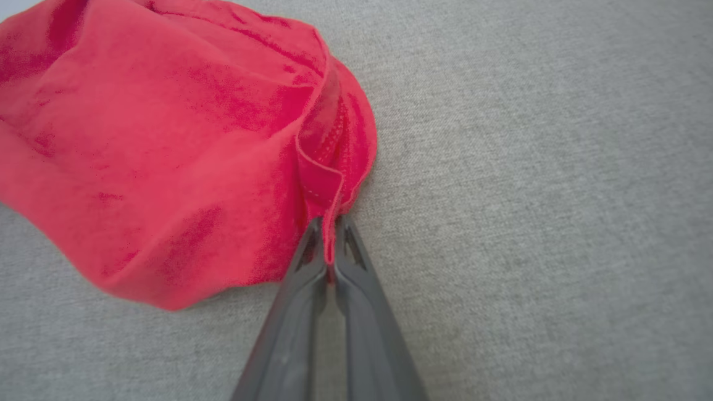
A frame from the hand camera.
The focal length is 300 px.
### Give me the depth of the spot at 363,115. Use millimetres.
130

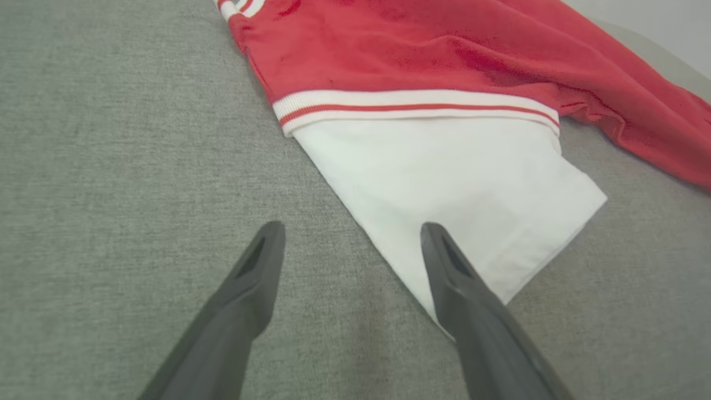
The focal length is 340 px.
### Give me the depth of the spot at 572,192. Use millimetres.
167

